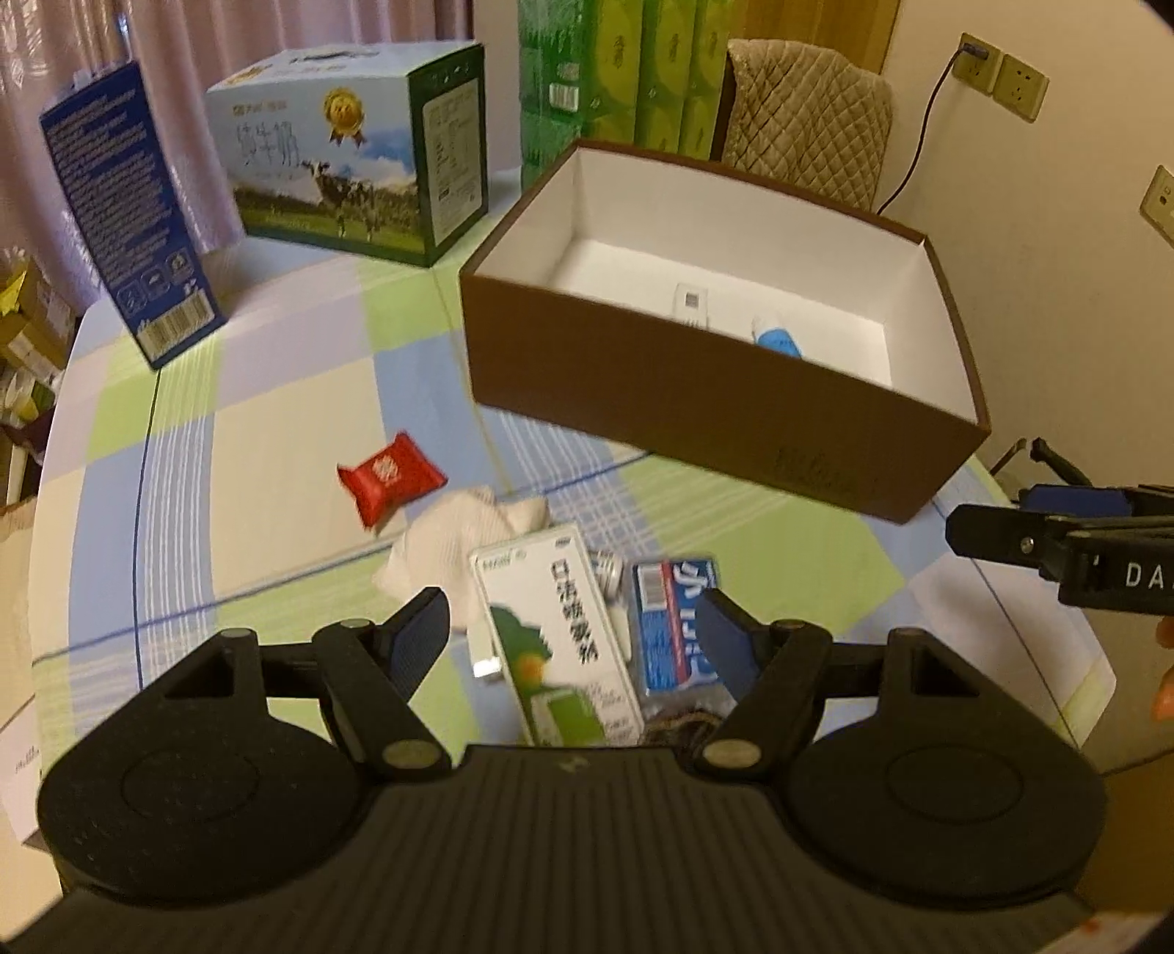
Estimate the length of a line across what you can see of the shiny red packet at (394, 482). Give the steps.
Real size ≈ 3.7 cm
Edges: (378, 452), (406, 502)
Apparent size = √((406 − 378)² + (502 − 452)²) = 57 px
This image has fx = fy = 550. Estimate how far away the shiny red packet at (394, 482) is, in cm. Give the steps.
Distance = focal length × real size ÷ apparent size = 550 × 3.7 ÷ 57 = 35.7 cm
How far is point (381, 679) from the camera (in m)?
0.079
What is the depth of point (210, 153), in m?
0.941
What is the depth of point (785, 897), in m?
0.037
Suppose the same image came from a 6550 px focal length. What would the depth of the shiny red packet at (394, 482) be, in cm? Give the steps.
Distance = focal length × real size ÷ apparent size = 6550 × 3.7 ÷ 57 = 425.2 cm
